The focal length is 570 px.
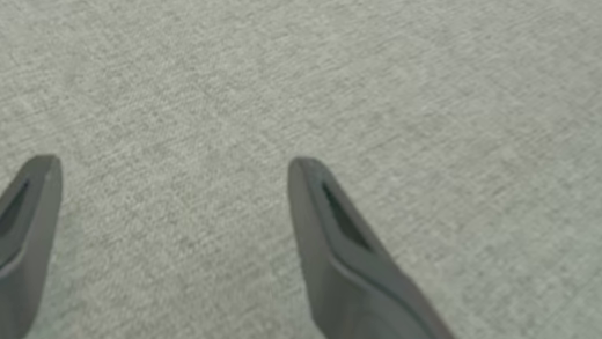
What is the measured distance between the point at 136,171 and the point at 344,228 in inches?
1.98

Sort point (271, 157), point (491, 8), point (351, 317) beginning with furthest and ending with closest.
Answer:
point (491, 8) → point (271, 157) → point (351, 317)

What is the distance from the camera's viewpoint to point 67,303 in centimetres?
9.6

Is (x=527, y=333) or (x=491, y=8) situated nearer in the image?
(x=527, y=333)

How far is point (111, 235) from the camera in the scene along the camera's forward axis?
0.109 meters

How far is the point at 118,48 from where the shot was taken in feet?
0.498

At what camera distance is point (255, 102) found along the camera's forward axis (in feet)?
0.489

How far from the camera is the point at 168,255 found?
0.359 ft

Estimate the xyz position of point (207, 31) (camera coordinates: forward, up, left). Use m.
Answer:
(0.168, 0.042, 0.027)

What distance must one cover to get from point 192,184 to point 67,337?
4.4 cm

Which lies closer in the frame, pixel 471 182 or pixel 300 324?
pixel 300 324

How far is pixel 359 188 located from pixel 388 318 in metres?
0.058

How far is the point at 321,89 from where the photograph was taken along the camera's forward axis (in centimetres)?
16.0

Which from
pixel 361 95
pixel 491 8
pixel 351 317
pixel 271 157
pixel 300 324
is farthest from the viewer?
pixel 491 8

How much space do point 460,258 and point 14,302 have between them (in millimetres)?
92

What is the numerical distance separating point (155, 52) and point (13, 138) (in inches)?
2.01

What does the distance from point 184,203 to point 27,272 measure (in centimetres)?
4.7

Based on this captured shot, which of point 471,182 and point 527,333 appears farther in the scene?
point 471,182

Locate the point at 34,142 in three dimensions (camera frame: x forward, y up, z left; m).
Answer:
(0.119, 0.006, 0.060)

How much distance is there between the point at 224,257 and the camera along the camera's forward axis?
113mm

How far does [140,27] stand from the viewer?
0.161 metres

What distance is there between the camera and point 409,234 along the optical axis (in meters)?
0.131

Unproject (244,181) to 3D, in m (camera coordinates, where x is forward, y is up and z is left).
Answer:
(0.129, -0.003, 0.012)
